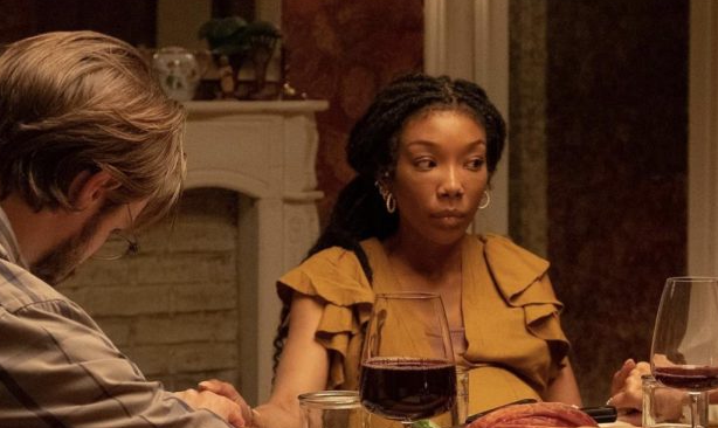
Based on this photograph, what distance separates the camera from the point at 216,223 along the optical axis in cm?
547

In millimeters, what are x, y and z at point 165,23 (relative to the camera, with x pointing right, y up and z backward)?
(-611, 601, -5237)

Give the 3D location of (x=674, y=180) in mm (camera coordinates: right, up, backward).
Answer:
(1152, 122, -5978)

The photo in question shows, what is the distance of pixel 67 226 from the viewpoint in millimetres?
1817

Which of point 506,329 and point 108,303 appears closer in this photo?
point 506,329

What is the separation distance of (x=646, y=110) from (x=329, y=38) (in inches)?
49.2

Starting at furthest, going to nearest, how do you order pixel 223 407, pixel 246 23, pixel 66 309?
pixel 246 23
pixel 223 407
pixel 66 309

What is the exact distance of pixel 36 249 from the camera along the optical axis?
1828 millimetres

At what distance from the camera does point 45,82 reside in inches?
68.6

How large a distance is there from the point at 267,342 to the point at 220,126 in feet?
2.37

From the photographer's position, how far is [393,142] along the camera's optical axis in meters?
3.15

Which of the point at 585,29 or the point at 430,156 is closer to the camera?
the point at 430,156

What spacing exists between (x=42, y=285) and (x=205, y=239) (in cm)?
385

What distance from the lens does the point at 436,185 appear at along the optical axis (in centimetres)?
306

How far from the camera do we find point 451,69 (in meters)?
5.66

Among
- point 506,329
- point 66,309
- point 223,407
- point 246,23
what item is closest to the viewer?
point 66,309

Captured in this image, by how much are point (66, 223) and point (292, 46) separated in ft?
12.2

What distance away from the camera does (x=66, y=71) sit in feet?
5.74

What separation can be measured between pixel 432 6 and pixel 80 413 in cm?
425

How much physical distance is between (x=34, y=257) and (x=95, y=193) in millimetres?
114

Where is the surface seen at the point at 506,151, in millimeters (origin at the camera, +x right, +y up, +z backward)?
(521, 220, -5777)

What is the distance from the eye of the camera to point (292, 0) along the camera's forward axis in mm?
5458

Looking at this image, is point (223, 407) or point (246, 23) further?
point (246, 23)
